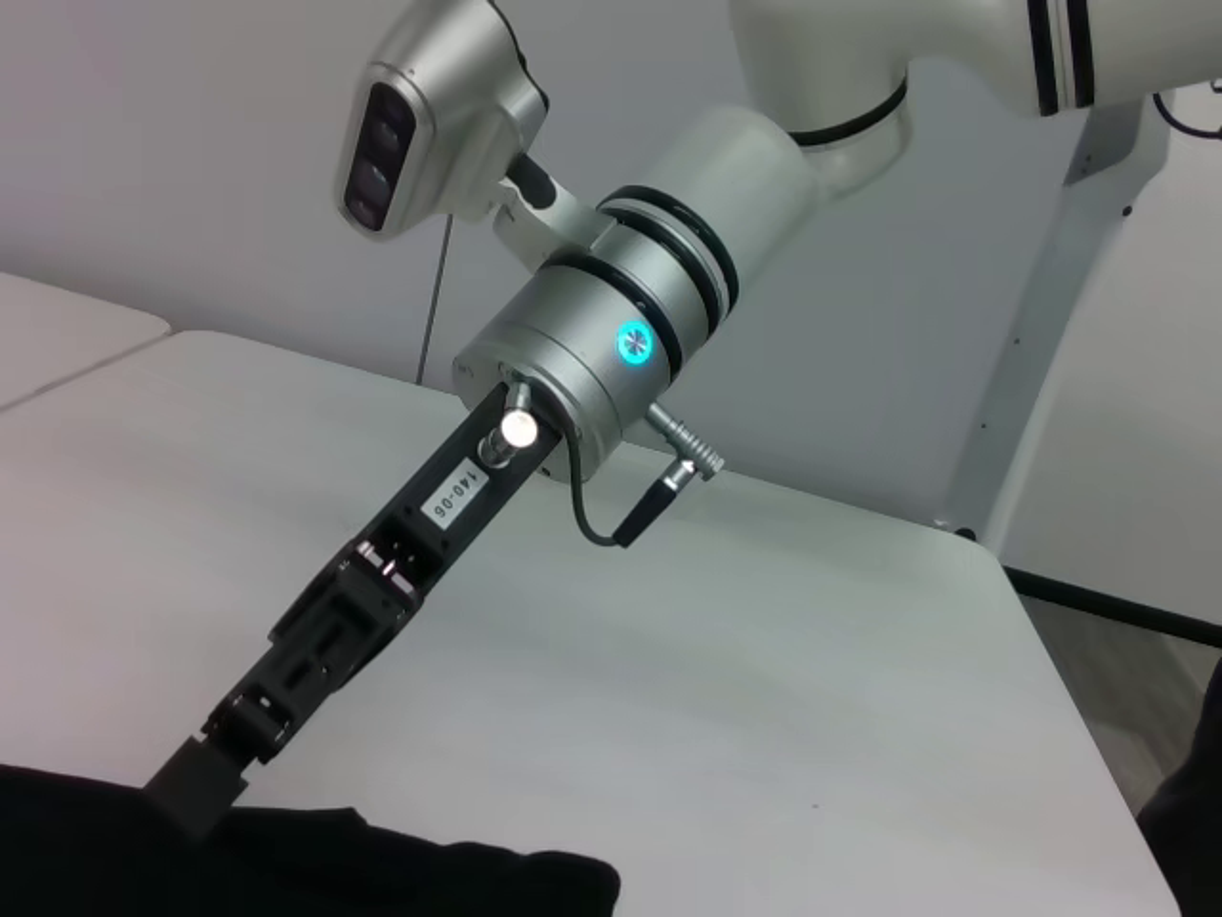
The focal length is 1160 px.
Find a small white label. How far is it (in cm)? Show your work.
Pixel: (455, 493)
Endpoints: (431, 521), (479, 466)
Apparent span = √((479 - 431)² + (521 - 466)²) = 73 px
Real span ≈ 2.2 cm
Distance = focal length · real span / apparent span = 1160 · 2.2 / 73 = 35.0 cm
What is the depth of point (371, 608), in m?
0.326
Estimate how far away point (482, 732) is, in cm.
45.0
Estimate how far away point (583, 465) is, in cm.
37.4
